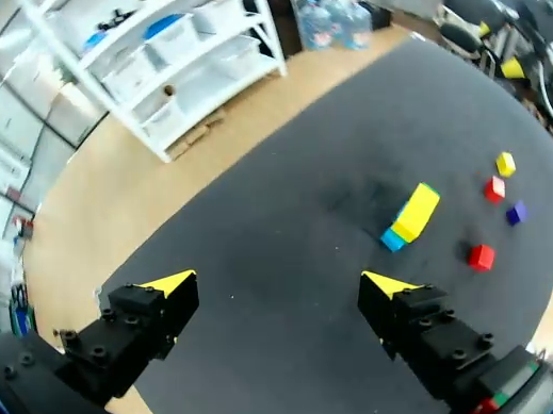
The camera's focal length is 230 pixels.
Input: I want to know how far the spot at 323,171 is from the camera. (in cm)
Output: 35.8
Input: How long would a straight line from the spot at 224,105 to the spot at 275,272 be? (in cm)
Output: 154.3
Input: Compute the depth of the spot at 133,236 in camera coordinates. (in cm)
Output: 128.1
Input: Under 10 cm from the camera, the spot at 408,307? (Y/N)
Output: Y
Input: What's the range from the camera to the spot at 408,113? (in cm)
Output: 36.3
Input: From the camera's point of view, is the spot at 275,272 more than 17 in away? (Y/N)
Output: N
